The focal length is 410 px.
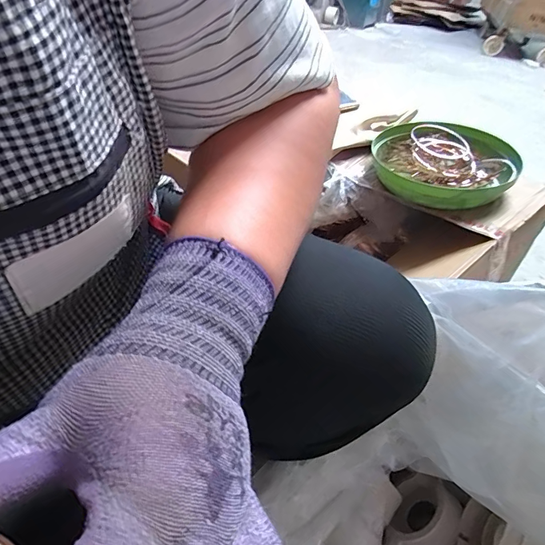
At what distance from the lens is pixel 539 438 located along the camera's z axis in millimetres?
299

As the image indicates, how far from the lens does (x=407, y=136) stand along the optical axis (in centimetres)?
70.6

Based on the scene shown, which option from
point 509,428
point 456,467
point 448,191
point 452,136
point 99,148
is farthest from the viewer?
point 452,136

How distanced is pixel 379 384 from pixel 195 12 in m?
0.280

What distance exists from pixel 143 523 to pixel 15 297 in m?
0.112

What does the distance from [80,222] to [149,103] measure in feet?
0.220

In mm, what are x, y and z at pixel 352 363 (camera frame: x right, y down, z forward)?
(66, 75, 336)

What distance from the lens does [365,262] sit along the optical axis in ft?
1.119

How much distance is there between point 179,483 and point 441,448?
319mm

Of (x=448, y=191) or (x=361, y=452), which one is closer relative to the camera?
(x=361, y=452)

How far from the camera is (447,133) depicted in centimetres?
71.4

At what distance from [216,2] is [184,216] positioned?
0.108 m

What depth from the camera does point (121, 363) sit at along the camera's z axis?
15.4 cm

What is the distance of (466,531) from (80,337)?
47.8 cm

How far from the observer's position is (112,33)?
0.546ft

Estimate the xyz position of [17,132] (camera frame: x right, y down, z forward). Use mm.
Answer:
(-83, -46, 133)

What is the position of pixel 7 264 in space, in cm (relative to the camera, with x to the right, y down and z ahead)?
(-10.6, -0.3, 16.3)

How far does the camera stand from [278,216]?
238 millimetres

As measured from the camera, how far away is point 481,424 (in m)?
0.340

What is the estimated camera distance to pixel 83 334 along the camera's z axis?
0.254 meters

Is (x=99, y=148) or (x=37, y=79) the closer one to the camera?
(x=37, y=79)

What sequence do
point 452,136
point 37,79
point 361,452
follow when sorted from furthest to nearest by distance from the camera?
point 452,136 > point 361,452 > point 37,79

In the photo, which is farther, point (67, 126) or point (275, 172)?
point (275, 172)
